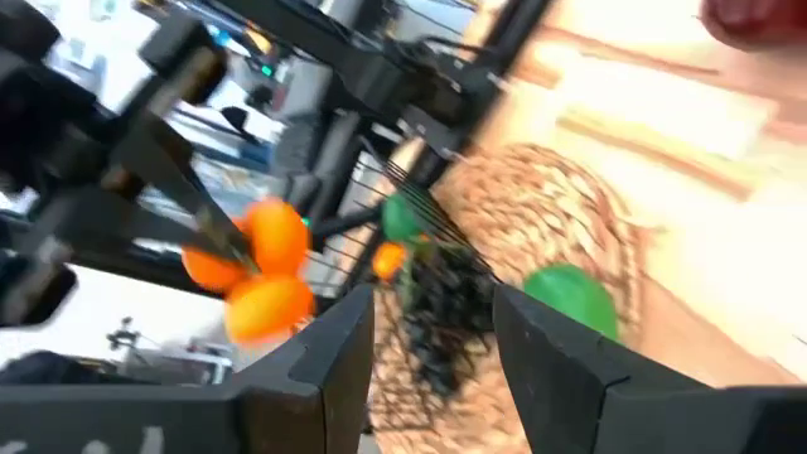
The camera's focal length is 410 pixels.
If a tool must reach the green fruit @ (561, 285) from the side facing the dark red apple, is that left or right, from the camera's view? right
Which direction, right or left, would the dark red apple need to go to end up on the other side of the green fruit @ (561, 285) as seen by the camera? left
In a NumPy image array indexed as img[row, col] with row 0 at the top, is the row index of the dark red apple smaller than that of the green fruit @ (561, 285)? yes
